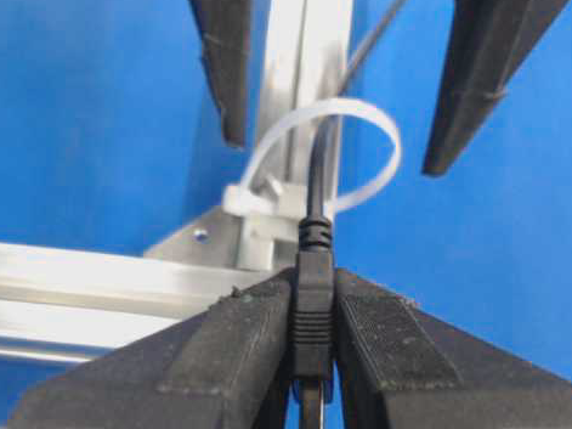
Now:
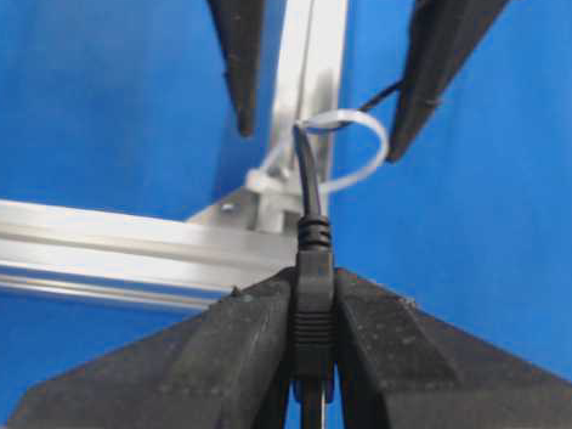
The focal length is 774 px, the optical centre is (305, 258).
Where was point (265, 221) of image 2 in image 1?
[249, 254]
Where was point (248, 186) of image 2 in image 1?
[227, 207]
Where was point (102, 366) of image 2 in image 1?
on the gripper
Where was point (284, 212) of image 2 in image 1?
[275, 240]
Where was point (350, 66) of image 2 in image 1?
[364, 32]
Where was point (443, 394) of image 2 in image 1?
on the gripper
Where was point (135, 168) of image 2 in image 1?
[84, 174]
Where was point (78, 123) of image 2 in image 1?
[11, 115]
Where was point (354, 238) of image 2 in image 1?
[369, 266]
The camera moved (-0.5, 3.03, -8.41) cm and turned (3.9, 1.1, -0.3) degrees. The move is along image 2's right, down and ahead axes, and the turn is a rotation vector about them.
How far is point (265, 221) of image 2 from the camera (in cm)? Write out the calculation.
Same point in image 1: (249, 254)
Lens distortion: small
Corrected for the turn = (249, 254) rotated by (-3.9, -1.1, 0.3) degrees = (234, 306)
Parallax in y = 306 − 221 = 85 px
Pixels from centre = 306 − 258 = 48 px
Depth = (focal length × move down − pixels from centre × move ahead) / parallax = (774 × 3.03 − 48 × (-8.41)) / 85 = (2345.22 − (-403.68)) / 85 = 2748.9 / 85 = 32.3 cm
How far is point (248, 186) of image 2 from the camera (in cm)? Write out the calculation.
Same point in image 1: (227, 207)
Lens distortion: small
Corrected for the turn = (227, 207) rotated by (-3.9, -1.1, 0.3) degrees = (212, 259)
Parallax in y = 259 − 186 = 73 px
Pixels from centre = 259 − 258 = 1 px
Depth = (focal length × move down − pixels from centre × move ahead) / parallax = (774 × 3.03 − 1 × (-8.41)) / 73 = (2345.22 − (-8.41)) / 73 = 2353.63 / 73 = 32.2 cm
